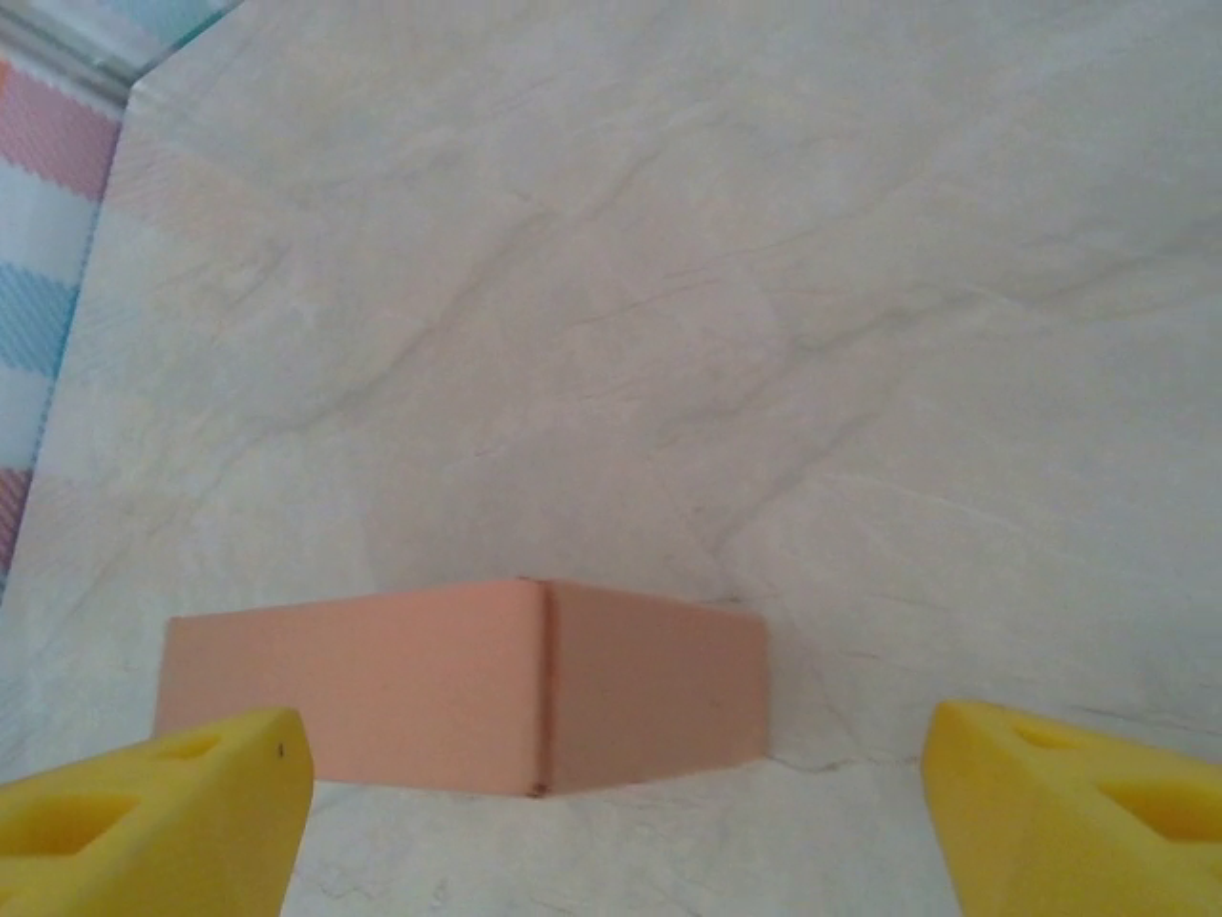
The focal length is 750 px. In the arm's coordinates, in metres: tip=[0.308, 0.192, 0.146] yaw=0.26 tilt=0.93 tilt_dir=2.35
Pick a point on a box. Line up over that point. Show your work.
Box: at (459, 684)
Where the gripper would land: (894, 721)
Error right in the picture ≈ -0.060 m
Error up in the picture ≈ 0.009 m
Picture right, in the arm's axes = (cos(yaw), sin(yaw)) = (cos(0.26), sin(0.26)) = (0.966, 0.257)
Picture up, in the arm's axes = (-sin(yaw), cos(yaw)) = (-0.257, 0.966)
Move = error right · picture right + error up · picture up = -0.060 · (0.966, 0.257) + 0.009 · (-0.257, 0.966) = (-0.060, -0.007) m
Goal = tip + move = (0.308, 0.192) + (-0.060, -0.007) = (0.248, 0.185) m
Distance to move = √((-0.060)² + (-0.007)²) = 0.060 m
Lined up before the move (within 0.02 m)? 0.060 ≥ 0.02, so no
